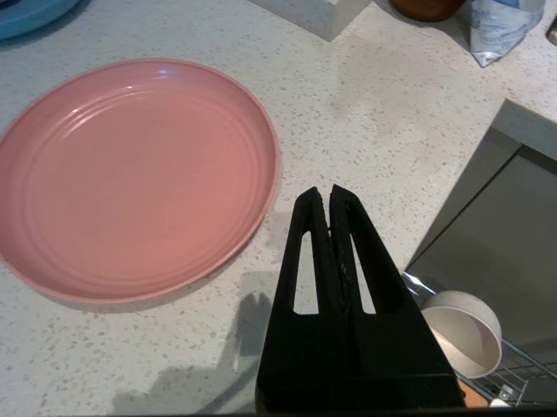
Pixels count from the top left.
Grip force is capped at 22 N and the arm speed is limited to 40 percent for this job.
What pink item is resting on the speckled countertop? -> Plate
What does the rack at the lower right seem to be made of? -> Metal wire
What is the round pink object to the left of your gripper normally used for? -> Serving food
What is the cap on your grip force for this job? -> 22 N
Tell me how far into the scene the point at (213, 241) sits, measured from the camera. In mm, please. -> approx. 272 millimetres
